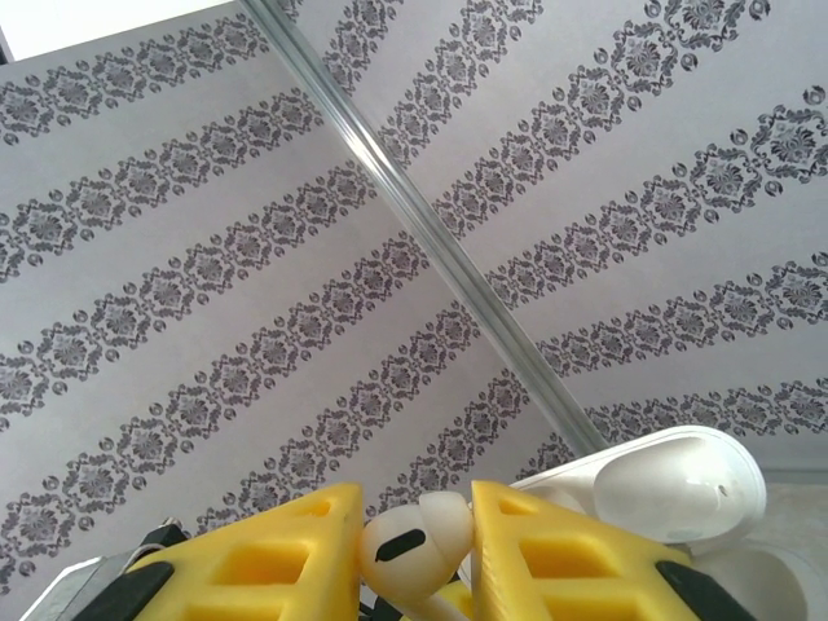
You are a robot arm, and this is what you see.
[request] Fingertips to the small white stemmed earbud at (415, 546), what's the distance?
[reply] 0.8 cm
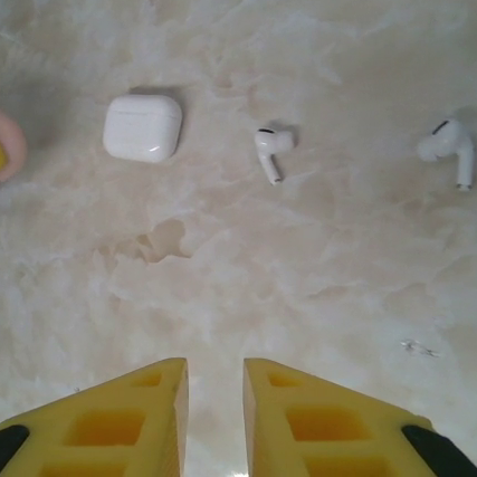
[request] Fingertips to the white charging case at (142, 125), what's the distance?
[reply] 21.8 cm
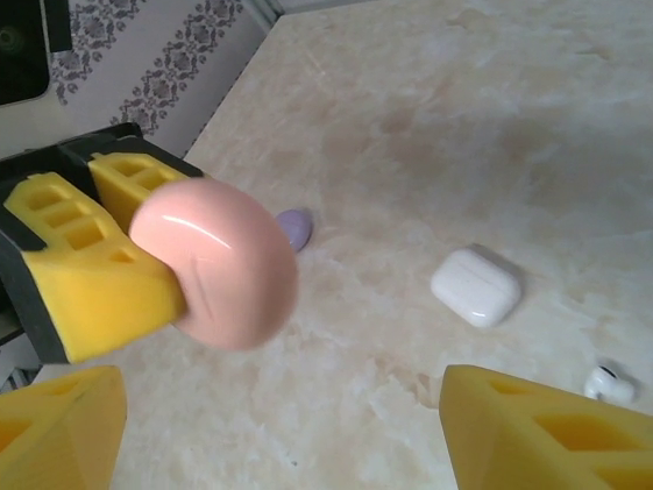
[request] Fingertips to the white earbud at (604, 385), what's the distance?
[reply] 25.3 cm
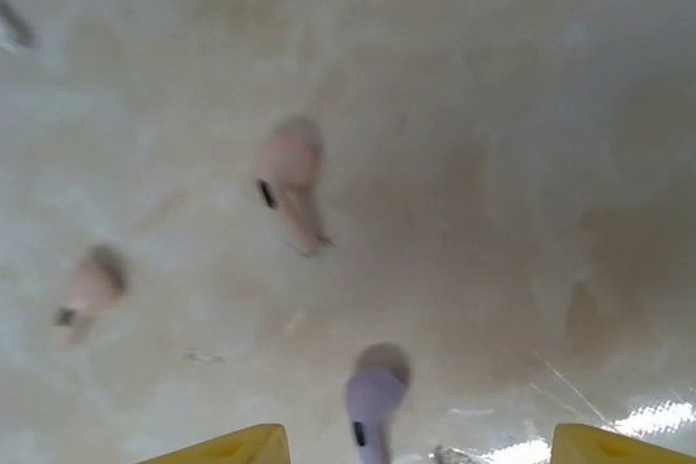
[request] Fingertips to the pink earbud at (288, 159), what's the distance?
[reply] 8.2 cm
